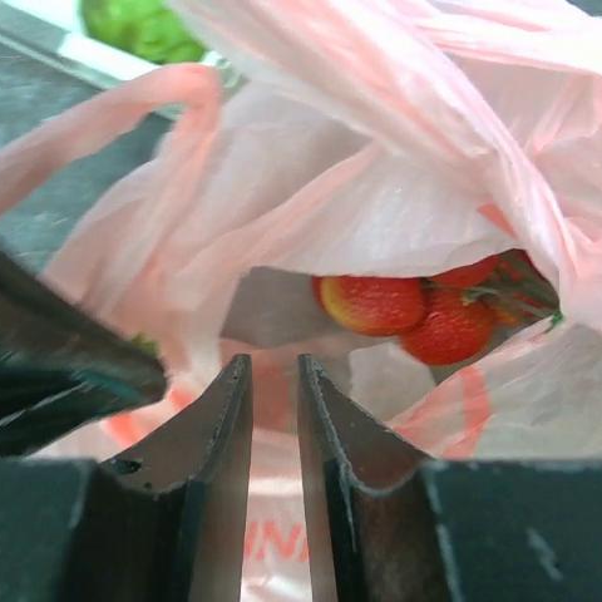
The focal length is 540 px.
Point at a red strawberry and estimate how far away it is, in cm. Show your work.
Position in the image: (449, 337)
Edge pixels: (428, 364), (467, 302)
Span in the image = √((467 - 428)² + (364 - 302)²) = 73 px
Actual span ≈ 2.8 cm
Depth = focal length × actual span / span in the image = 540 × 2.8 / 73 = 20.7 cm
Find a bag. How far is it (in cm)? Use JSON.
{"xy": [443, 132], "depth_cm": 10.3}
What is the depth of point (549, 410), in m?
0.16
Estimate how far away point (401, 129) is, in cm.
10.7
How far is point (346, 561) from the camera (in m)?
0.06
